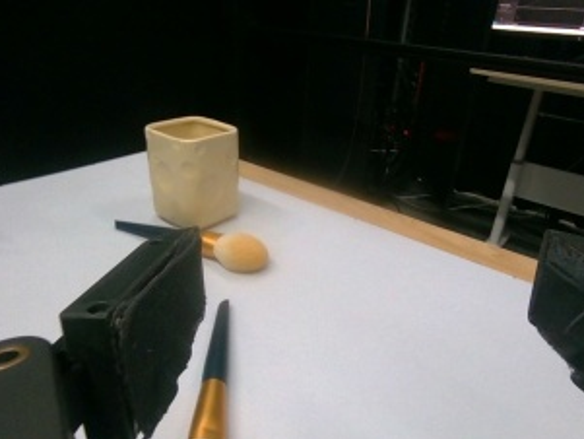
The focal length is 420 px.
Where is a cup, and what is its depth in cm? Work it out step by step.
Location: (185, 156)
Endpoints: (150, 172), (237, 172)
Size in the image = 237 - 150 = 87 px
True size ≈ 9.6 cm
Distance = focal length · true size / size in the image = 420 · 9.6 / 87 = 46.3 cm
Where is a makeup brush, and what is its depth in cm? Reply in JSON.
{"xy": [210, 420], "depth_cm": 25.3}
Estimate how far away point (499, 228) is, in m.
1.748
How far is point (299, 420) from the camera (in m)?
0.276
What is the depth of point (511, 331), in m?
0.370
